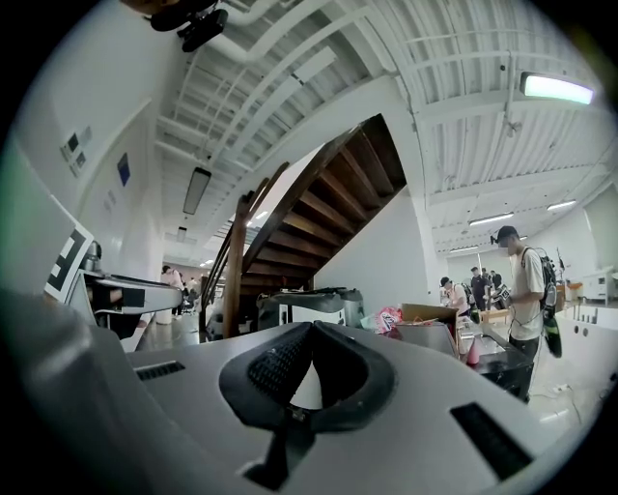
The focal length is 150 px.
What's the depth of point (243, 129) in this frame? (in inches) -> 40.2 in
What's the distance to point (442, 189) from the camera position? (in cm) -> 200.9 cm
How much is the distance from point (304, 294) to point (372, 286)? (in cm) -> 126.8 cm
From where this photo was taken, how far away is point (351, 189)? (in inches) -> 67.9 in
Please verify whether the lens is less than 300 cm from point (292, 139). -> yes
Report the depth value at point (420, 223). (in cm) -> 184.7 cm
